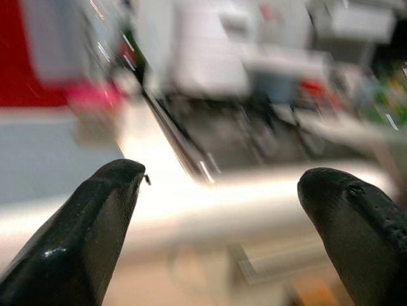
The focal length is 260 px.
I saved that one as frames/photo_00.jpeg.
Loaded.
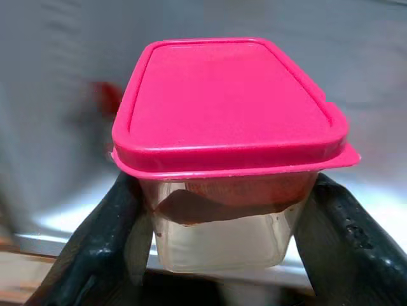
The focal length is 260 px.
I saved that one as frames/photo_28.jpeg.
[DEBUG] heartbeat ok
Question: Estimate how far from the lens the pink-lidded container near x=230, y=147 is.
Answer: 0.062 m

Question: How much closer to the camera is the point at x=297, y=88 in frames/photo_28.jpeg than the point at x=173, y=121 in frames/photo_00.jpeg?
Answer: 0.304 m

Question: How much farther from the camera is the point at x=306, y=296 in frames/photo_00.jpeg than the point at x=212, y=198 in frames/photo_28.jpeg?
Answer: 0.237 m

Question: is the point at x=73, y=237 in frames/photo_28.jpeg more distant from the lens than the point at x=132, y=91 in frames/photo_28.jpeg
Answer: no

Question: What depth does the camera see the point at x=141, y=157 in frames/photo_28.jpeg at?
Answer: 0.062 m

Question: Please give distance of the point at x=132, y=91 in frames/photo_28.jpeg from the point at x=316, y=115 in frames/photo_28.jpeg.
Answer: 0.059 m

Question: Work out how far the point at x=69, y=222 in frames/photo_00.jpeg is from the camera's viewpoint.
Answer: 0.059 m

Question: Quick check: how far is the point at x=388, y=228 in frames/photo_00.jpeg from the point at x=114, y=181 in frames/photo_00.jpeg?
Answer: 0.071 m

